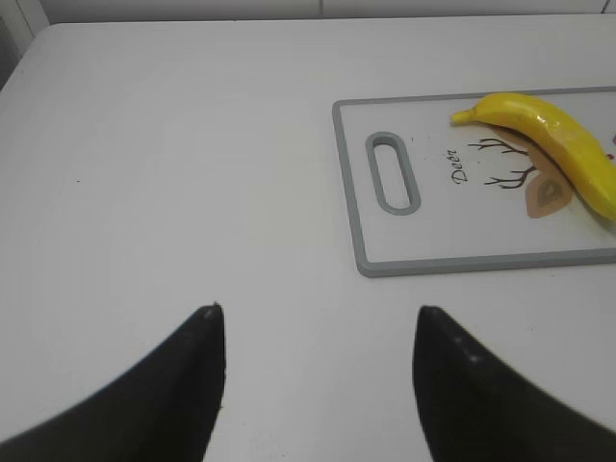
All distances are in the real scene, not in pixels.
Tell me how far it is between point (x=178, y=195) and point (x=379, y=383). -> 9.8 inches.
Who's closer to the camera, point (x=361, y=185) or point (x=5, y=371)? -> Point (x=5, y=371).
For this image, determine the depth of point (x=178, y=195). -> 17.6 inches.
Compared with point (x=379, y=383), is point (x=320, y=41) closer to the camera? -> No.
